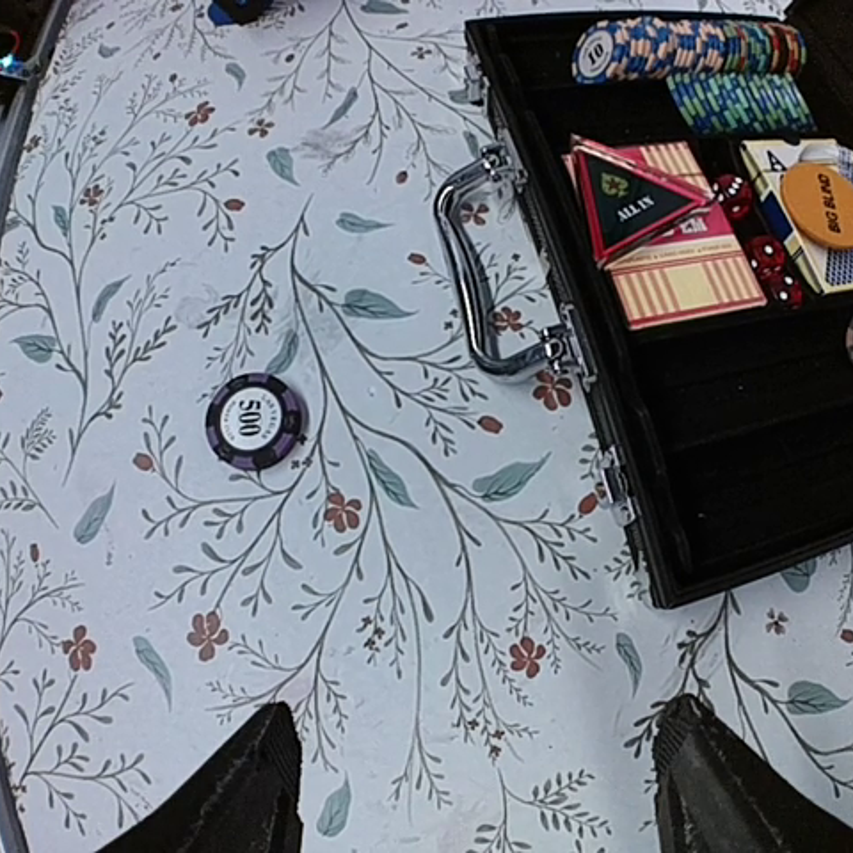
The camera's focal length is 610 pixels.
How far forward along the approach axis does the orange round button sit relative to the gripper's fingertips? Answer: 18.8 centimeters
Which way in the onboard image, up or down, gets the tool pointing at the orange round button? Answer: up
Distance between end-effector fingertips and the silver handle at <493, 167>? Answer: 22.6 centimeters
